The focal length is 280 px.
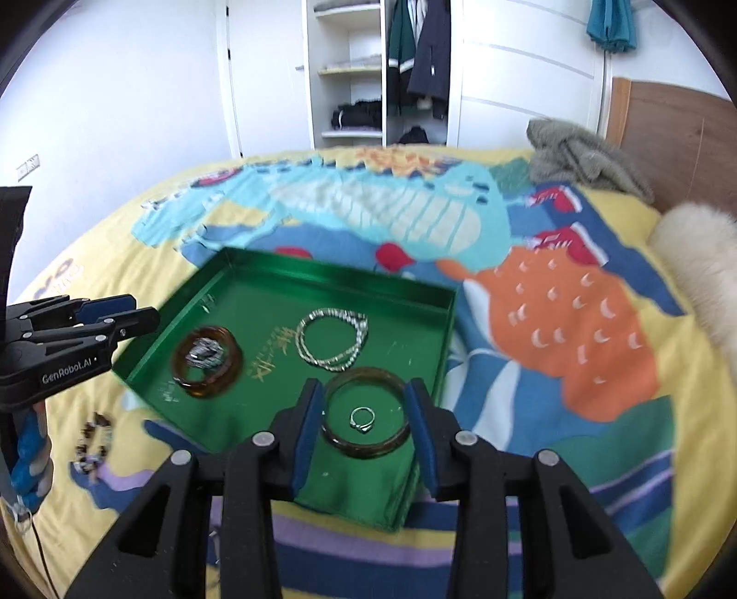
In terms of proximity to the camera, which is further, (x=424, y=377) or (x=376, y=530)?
(x=424, y=377)

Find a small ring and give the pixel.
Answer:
(363,420)

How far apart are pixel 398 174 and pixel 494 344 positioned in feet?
1.705

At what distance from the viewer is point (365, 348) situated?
0.257 meters

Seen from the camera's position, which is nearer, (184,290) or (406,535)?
(406,535)

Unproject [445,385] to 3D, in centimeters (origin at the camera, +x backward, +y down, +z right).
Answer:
(-21.5, 6.1, 6.5)

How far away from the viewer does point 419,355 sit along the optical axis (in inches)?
9.82

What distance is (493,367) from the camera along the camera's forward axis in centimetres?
20.2

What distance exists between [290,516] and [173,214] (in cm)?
67.1

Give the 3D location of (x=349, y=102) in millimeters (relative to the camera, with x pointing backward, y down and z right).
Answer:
(-1493, -1365, -100)

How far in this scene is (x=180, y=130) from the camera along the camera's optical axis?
1.468 metres

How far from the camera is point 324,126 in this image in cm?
133.9

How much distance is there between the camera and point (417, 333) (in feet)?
0.877

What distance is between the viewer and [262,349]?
25.8cm

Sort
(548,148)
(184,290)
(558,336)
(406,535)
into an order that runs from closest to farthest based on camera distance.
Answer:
(406,535)
(558,336)
(184,290)
(548,148)

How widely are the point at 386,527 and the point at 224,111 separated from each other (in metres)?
2.762

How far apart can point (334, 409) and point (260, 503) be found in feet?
0.552

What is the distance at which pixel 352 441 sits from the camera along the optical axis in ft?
0.635
